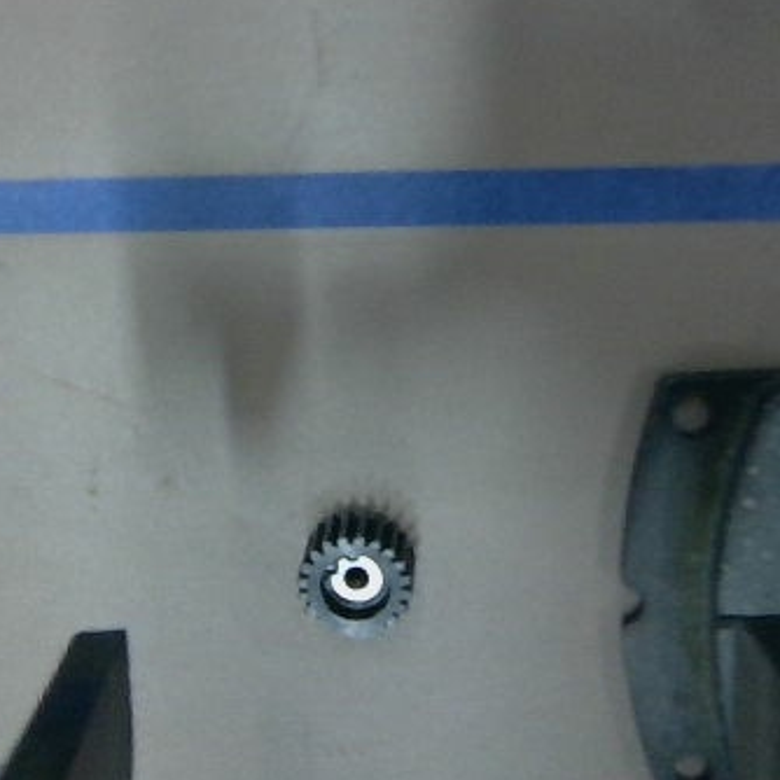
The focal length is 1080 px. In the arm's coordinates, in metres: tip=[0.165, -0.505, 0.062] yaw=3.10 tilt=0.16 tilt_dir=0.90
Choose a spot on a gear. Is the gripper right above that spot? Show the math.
Gear: pixel (360, 552)
Spot straight below the gripper: (430, 492)
Error right in the image ≈ -0.014 m
Error up in the image ≈ -0.009 m
Image right, in the arm's axes = (cos(yaw), sin(yaw)) = (cos(3.10), sin(3.10)) = (-0.999, 0.042)
Image up, in the arm's axes = (-sin(yaw), cos(yaw)) = (-0.042, -0.999)
Move = error right × image right + error up × image up = -0.014 × (-0.999, 0.042) + (-0.009) × (-0.042, -0.999) = (0.014, 0.008) m
Target = tip + move = (0.165, -0.505) + (0.014, 0.008) = (0.179, -0.497) m
Distance to move = √(0.014² + 0.008²) = 0.016 m
Lined up (within 0.02 m)? 0.016 < 0.02, so yes
